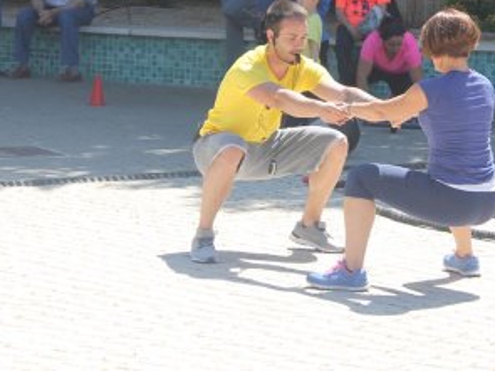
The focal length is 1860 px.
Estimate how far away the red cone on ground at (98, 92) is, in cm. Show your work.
Edge pixels: (97, 74), (97, 107)
Real size ≈ 27.2 cm
Apparent size = 107 - 74 = 33 px
Depth = focal length * real size / apparent size = 1860 * 27.2 / 33 = 1533.1 cm
